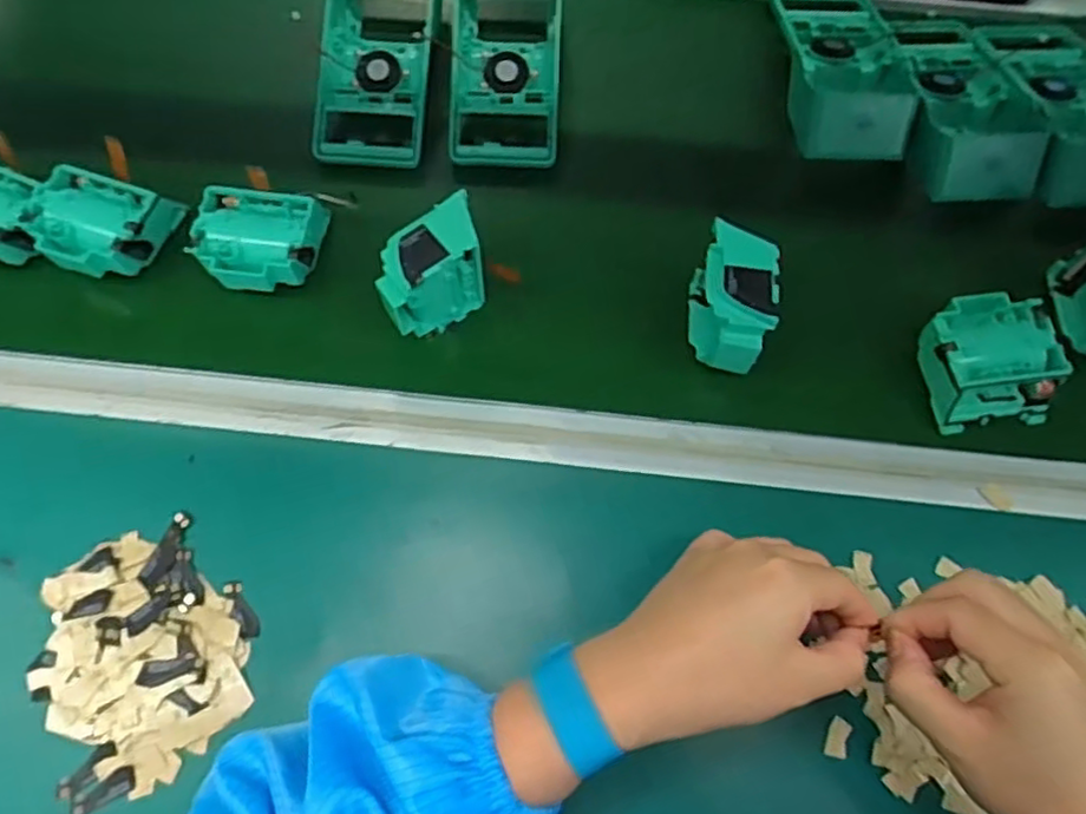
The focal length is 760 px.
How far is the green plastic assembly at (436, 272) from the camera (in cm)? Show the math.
Edge pixels: (442, 201), (442, 332)
Actual size: about 8.5 cm
Size in the image = 332 - 201 = 131 px
Depth = focal length * actual size / size in the image = 760 * 8.5 / 131 = 49.3 cm
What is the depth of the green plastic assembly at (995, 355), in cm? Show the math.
Edge pixels: (918, 365), (1073, 366)
Actual size: about 9.8 cm
Size in the image = sqrt((1073 - 918)^2 + (366 - 365)^2) = 155 px
Depth = focal length * actual size / size in the image = 760 * 9.8 / 155 = 48.1 cm
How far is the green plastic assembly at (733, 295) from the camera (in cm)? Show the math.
Edge pixels: (731, 223), (731, 373)
Actual size: about 9.5 cm
Size in the image = 373 - 223 = 150 px
Depth = focal length * actual size / size in the image = 760 * 9.5 / 150 = 48.1 cm
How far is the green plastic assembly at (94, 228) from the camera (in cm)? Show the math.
Edge pixels: (28, 200), (166, 242)
Actual size: about 9.8 cm
Size in the image = sqrt((166 - 28)^2 + (242 - 200)^2) = 144 px
Depth = focal length * actual size / size in the image = 760 * 9.8 / 144 = 51.7 cm
